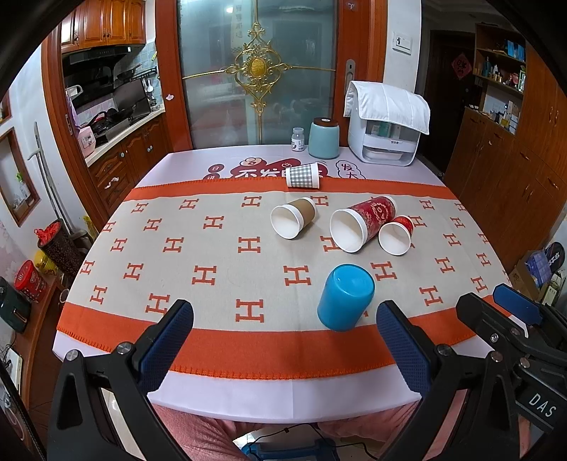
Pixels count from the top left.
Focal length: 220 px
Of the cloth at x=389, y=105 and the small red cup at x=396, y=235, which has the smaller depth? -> small red cup
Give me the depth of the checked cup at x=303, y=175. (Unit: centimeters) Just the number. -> 55.1
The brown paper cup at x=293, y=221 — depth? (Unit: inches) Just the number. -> 17.4
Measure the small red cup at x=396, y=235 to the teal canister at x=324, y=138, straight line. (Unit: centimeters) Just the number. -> 44.4
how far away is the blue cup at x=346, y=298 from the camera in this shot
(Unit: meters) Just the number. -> 0.260
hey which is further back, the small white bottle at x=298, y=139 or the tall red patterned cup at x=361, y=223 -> small white bottle
